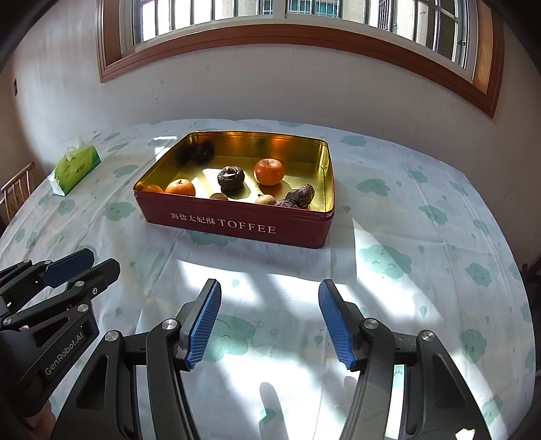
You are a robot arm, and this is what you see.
### How far off is the spot at (92, 193) from whoever took this picture in mm? A rough figure will do. Tell me briefly.
292 millimetres or so.

### How far off is the cloud-print tablecloth at (422, 237) from whoever took this picture in mm? A rough figure will do. Tell me briefly.
235 millimetres or so.

### How far off is the spot at (324, 342) from whoever took this picture in mm? A rough figure will do. Tell me briefly.
154 millimetres or so.

### How far off is the spot at (398, 236) from whoever took this picture in mm? A rough figure will do. Tell me briefly.
235 millimetres or so.

### How far off is the spot at (163, 131) from whoever took this picture in mm? A rough figure will do. Tell me briefly.
461 millimetres or so.

### How far off is the spot at (102, 233) from whoever took this picture in mm? A rough figure will do. Tell me briefly.
226 millimetres or so.

